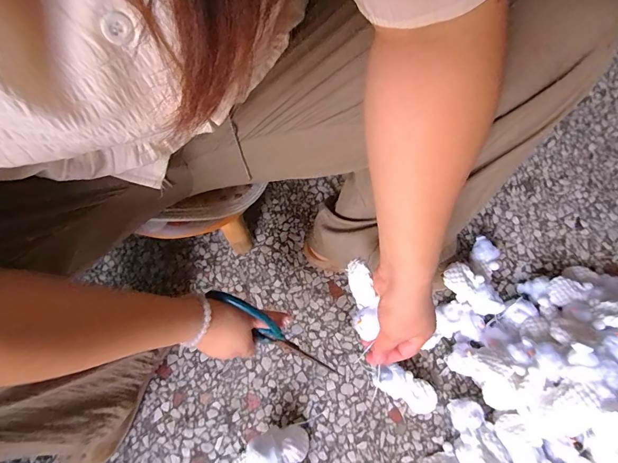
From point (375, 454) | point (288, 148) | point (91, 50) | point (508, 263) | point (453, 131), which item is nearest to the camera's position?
point (91, 50)

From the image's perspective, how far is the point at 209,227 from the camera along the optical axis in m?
0.477

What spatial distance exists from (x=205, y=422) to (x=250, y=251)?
0.263 m

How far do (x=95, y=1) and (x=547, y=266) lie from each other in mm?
645

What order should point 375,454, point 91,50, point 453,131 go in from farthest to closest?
1. point 375,454
2. point 453,131
3. point 91,50

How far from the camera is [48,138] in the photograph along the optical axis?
162 mm

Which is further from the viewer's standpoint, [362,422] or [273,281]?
[273,281]

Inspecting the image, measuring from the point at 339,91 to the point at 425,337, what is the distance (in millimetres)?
249

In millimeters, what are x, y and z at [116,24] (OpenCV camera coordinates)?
(-83, -90, 154)

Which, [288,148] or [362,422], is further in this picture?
[362,422]

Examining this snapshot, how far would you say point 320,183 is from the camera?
0.642 m

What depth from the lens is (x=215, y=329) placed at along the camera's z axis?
36.2cm

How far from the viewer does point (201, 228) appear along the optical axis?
47.7 cm

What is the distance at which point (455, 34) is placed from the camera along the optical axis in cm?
21.6

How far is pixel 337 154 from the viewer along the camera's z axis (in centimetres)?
35.0

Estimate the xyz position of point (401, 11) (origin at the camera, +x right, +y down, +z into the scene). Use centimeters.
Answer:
(5.5, -13.1, 21.2)

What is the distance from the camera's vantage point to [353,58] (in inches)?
11.20

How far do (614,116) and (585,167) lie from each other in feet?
0.443

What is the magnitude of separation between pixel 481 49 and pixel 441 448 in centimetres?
49.8

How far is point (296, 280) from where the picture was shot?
58.3 cm

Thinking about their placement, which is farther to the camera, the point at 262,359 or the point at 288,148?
the point at 262,359

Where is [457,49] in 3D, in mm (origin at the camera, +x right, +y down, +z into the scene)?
(92, -112, 220)

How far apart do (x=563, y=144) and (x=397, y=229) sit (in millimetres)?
538
